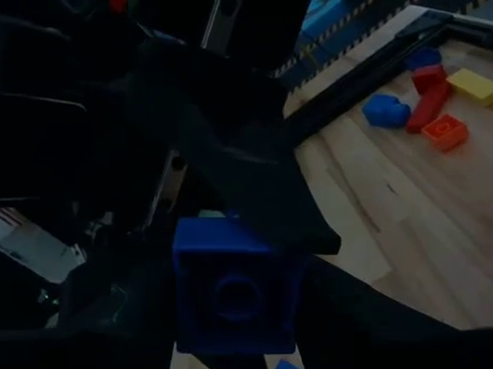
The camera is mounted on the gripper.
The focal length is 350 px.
- If the camera stays put, does the yellow block at (476, 86) need to go right or left to end up horizontally centred?
- Left.
- what's the camera-frame offset from the yellow block at (476, 86) to the small blue square block at (387, 113) (left/right, up/down, forward/back)?
- 3.0 inches to the left, then 0.8 inches down, then 2.2 inches forward.
- Without touching the camera, which way should the red block at (434, 98) be moved sideways so that it's centred horizontally in the frame?
- Left.
- Does the small blue square block at (387, 113) have a width above 2 inches?
- No.
